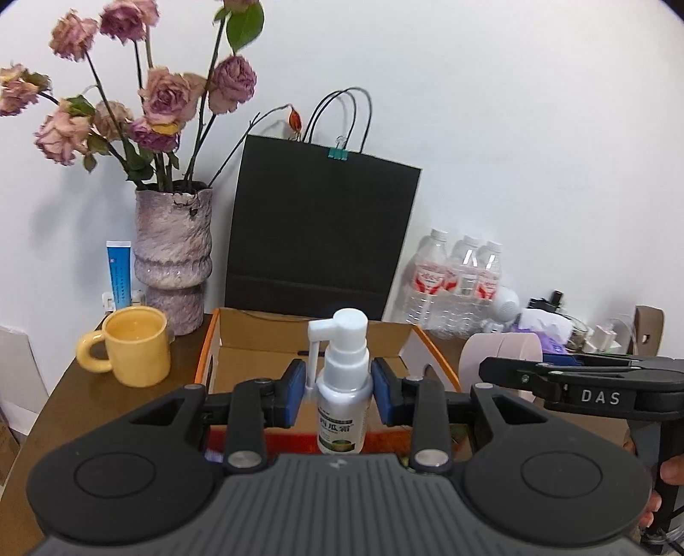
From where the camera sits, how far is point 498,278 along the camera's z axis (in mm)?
620

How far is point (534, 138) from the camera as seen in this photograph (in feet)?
1.808

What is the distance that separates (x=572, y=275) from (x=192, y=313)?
0.943 metres

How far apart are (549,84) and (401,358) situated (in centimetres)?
69.9

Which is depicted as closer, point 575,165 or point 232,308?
point 232,308

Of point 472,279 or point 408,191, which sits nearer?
point 408,191

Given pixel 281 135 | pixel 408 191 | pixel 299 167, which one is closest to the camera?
pixel 299 167

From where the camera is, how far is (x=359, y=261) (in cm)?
47.1

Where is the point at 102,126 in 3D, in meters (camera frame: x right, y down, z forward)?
(-0.328, -0.224, 0.309)

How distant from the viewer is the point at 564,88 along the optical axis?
0.504 m

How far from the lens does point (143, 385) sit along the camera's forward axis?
358mm

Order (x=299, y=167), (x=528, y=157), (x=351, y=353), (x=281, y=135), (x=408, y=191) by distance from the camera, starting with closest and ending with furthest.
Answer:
1. (x=351, y=353)
2. (x=299, y=167)
3. (x=408, y=191)
4. (x=281, y=135)
5. (x=528, y=157)

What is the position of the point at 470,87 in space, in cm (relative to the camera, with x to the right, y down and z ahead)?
(25.4, -38.5, 49.0)

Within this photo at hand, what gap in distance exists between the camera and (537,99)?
0.512 metres

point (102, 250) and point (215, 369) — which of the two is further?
point (102, 250)

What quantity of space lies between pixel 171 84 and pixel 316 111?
11.01 inches

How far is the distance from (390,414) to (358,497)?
5.3 centimetres

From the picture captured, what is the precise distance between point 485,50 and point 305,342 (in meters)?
0.662

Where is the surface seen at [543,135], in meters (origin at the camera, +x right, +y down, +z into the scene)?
(0.461, -0.342, 0.551)

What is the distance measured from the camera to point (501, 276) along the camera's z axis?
62.1 cm

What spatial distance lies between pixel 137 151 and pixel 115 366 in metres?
0.301

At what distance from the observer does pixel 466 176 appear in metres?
0.567

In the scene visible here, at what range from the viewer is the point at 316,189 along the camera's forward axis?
0.422m
